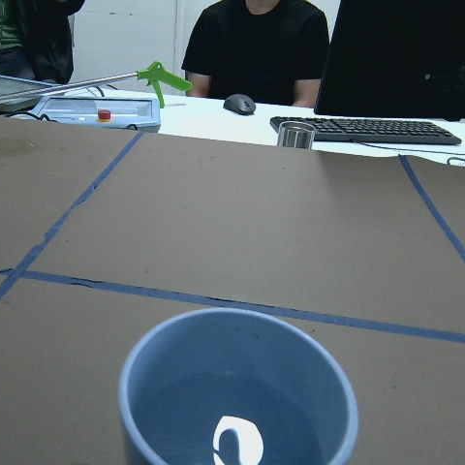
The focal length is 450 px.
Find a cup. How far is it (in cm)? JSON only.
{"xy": [227, 387], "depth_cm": 19.4}
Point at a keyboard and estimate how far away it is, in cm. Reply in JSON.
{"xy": [334, 130], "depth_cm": 107.1}
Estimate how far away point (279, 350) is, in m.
0.178
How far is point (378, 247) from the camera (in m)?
0.444
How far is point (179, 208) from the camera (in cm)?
49.0
